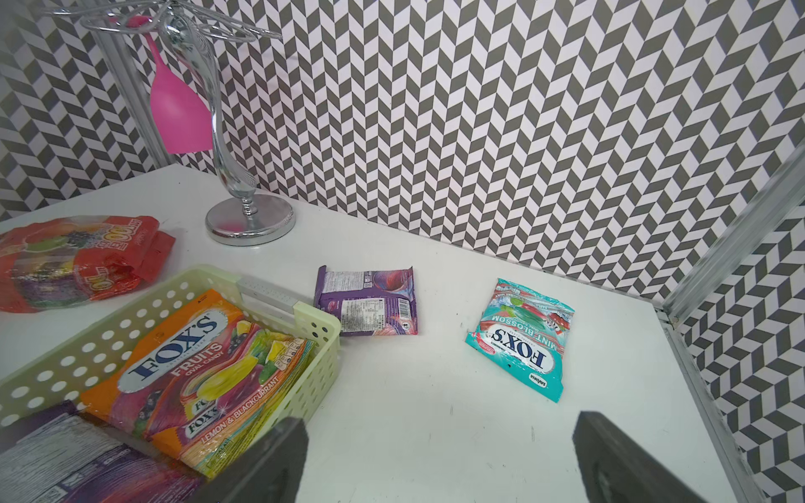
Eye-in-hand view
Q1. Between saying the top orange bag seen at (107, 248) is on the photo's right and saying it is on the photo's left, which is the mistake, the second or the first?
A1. the first

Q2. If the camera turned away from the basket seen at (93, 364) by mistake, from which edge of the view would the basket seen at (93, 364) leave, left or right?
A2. left

